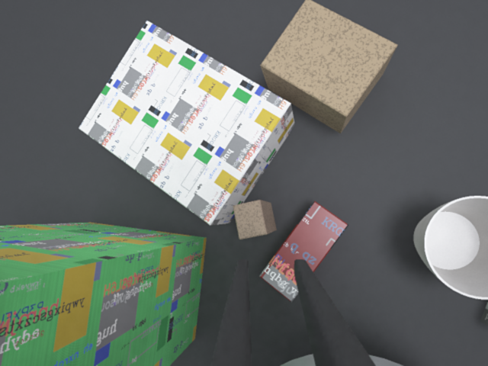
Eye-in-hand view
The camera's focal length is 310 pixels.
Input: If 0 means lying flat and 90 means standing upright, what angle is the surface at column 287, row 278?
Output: about 0 deg
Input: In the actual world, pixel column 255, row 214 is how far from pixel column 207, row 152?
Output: about 6 cm
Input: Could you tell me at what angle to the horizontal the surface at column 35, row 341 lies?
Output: about 90 deg
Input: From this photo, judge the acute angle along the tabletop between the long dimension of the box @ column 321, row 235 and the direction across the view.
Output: about 53 deg
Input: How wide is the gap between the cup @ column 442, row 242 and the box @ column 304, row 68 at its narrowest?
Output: about 8 cm
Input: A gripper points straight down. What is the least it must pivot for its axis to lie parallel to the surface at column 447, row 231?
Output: about 90 deg
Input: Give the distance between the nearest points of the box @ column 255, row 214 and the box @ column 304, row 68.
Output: about 8 cm
